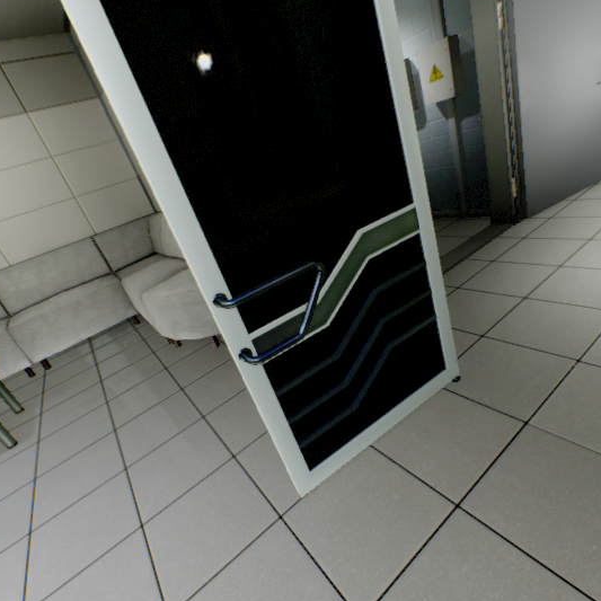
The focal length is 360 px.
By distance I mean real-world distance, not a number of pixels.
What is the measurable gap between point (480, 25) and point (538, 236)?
181 centimetres

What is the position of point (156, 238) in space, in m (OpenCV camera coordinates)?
(-1.85, -0.79, 4.73)

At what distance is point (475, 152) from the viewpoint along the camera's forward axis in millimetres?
3775

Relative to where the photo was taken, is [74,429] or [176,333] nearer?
[74,429]

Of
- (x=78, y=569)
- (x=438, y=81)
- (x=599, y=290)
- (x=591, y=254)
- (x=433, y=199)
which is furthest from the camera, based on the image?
(x=433, y=199)

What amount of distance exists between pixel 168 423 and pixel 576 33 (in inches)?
182

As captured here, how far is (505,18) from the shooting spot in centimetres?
288

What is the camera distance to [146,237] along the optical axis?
5.01 m

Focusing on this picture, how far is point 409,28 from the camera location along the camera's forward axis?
12.3 ft

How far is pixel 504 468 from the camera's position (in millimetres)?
1359

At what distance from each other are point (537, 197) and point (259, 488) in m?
3.58

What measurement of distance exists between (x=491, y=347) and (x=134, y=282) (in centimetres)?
335

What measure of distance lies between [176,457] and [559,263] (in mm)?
2902

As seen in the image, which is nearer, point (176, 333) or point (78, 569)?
point (78, 569)

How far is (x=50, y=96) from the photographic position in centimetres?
444

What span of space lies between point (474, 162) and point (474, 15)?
131 centimetres

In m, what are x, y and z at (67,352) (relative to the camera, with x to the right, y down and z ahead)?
(-2.81, 0.64, 4.47)

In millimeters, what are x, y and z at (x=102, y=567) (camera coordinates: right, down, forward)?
(-855, 1160, 1573)

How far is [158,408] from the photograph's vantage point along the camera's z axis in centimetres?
260

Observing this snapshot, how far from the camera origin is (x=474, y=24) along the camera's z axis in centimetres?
300

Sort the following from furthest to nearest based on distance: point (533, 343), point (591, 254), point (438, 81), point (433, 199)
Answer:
point (433, 199), point (438, 81), point (591, 254), point (533, 343)

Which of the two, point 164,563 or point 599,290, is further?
point 599,290

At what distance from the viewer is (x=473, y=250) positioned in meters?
3.21
